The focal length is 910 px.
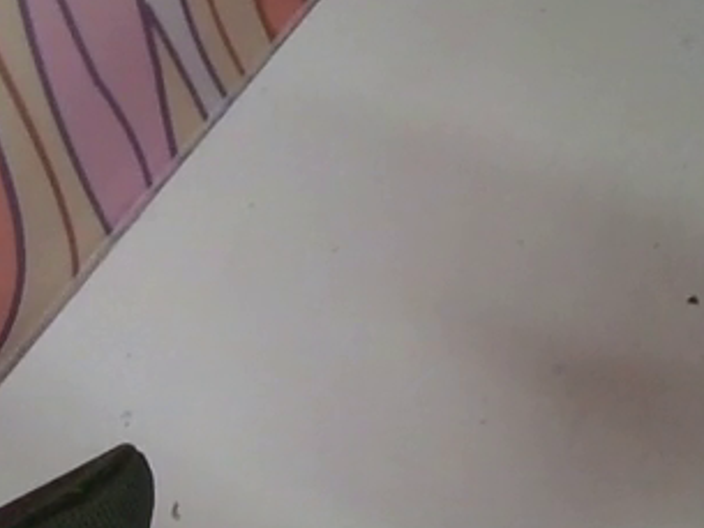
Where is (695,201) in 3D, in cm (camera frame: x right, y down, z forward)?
(11.1, -2.0, 28.8)

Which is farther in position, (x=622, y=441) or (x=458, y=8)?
(x=458, y=8)

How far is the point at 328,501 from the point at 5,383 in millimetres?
142

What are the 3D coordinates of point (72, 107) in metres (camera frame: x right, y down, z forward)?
(-0.118, -0.066, 0.407)

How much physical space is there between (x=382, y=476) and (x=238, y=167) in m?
0.147

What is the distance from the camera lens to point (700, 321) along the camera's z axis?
0.867 feet

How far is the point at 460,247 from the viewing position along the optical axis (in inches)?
12.17

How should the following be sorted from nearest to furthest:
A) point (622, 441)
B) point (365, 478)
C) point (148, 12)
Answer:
point (622, 441) → point (365, 478) → point (148, 12)

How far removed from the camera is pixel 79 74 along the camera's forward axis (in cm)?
40.5

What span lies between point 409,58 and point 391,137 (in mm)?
39

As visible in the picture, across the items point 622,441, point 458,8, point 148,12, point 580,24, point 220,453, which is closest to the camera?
point 622,441

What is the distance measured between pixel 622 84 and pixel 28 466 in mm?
249

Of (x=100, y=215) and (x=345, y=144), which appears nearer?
(x=345, y=144)

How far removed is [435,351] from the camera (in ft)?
0.952

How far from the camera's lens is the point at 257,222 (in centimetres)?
34.7

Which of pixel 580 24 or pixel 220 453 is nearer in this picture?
pixel 220 453

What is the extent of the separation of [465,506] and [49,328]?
18.0 centimetres

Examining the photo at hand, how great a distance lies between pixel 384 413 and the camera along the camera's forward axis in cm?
28.4

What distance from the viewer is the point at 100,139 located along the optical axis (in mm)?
424

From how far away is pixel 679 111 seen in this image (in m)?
0.309

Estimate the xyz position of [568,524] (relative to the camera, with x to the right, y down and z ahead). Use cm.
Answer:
(6.1, 7.3, 24.4)

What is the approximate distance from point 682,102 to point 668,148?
21 mm

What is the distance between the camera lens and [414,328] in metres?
0.298
